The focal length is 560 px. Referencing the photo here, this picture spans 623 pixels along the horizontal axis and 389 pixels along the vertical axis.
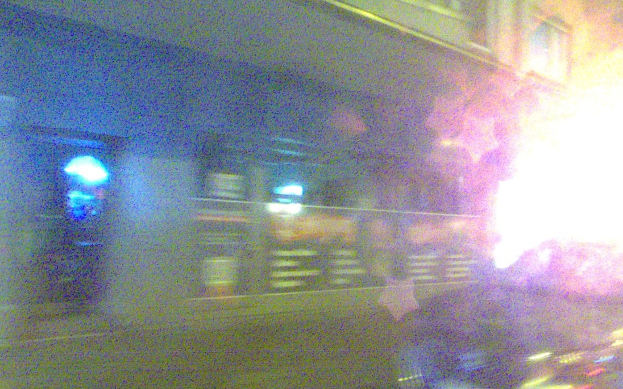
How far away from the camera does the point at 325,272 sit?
8.50 m

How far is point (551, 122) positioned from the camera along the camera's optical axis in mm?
11445

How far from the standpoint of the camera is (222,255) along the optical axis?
7.51m

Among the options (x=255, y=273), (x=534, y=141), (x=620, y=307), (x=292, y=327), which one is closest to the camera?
(x=620, y=307)

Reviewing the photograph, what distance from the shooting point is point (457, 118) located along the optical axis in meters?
10.2

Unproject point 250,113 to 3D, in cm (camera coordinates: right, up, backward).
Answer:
(-82, 105, -784)

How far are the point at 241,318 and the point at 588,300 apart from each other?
15.9ft

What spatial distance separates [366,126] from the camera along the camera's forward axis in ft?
30.2

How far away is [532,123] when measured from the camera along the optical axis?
1155 centimetres

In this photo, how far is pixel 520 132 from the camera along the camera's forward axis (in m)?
11.9

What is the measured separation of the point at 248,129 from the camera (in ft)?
25.5

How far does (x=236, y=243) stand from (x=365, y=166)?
23.0ft

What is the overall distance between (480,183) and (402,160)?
2.44 m

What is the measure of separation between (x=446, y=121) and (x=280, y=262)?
4.39 m

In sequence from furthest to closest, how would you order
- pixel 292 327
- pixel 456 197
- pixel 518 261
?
1. pixel 456 197
2. pixel 292 327
3. pixel 518 261

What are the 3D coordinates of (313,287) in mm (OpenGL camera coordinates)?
(31, -1338, -8389)

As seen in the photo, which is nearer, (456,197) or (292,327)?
(292,327)

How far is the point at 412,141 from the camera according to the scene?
32.3ft

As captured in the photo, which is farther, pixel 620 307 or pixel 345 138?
pixel 345 138

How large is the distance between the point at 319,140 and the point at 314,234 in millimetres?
1349

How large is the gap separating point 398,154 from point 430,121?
0.96 metres

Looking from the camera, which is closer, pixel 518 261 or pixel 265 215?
pixel 518 261

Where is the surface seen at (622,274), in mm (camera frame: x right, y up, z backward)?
(3296, -808, -5815)
